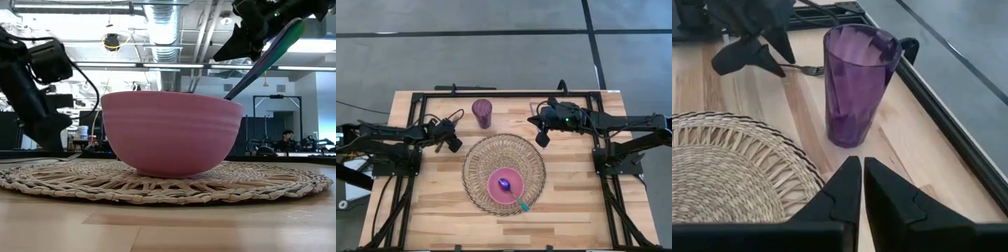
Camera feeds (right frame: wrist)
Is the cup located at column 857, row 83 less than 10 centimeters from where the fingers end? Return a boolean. False
